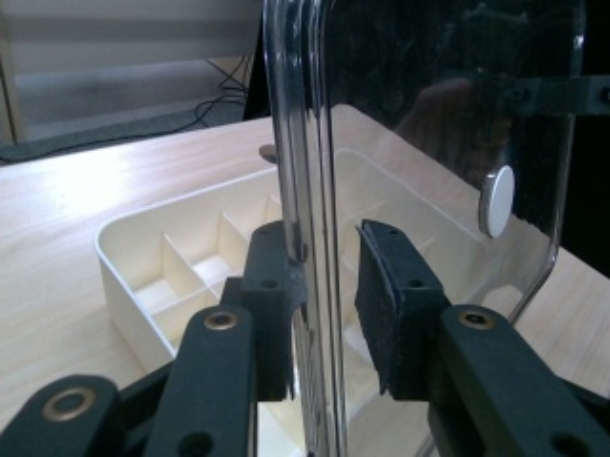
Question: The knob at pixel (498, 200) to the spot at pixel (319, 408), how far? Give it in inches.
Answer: Around 7.7 in.

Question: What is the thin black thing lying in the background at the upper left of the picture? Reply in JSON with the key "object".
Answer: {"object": "cable"}

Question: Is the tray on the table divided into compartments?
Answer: Yes, it is.

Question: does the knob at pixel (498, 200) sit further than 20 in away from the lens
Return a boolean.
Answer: False

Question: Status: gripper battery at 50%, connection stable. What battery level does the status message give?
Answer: 50%

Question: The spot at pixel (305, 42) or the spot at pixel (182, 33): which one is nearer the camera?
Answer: The spot at pixel (305, 42).

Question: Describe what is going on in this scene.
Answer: A dark gripper has its two jaws on either side of the edge of a clear, see-through panel with a round silver piece on it. Behind it, a cream-coloured tray split into sections sits on a light wood-look table. Some black cables can be seen in the background.

